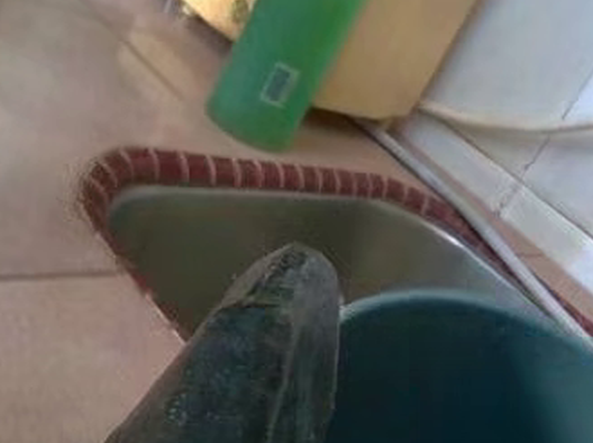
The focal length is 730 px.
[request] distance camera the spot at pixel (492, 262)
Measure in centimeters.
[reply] About 54.6 centimeters.
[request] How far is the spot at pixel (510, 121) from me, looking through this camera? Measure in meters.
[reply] Approximately 0.617 meters.
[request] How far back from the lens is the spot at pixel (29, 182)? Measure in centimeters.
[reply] The spot at pixel (29, 182) sits about 31.9 centimeters away.
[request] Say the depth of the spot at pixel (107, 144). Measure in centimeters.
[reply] The spot at pixel (107, 144) sits about 38.3 centimeters away.
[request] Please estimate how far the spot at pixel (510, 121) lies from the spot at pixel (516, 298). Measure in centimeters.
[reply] Roughly 17.2 centimeters.
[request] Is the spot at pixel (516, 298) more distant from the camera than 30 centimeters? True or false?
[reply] true
